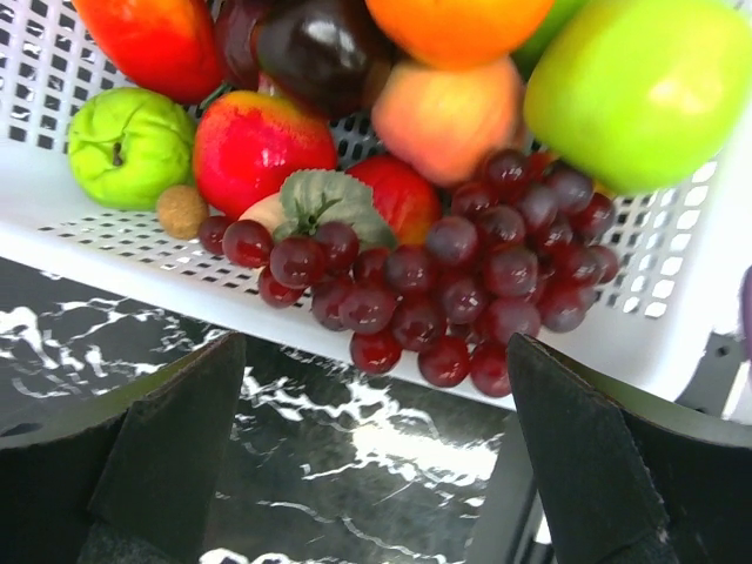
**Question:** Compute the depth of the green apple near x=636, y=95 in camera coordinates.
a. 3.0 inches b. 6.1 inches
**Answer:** b. 6.1 inches

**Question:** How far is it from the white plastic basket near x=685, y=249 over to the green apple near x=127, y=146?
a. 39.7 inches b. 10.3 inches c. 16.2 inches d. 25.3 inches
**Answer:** b. 10.3 inches

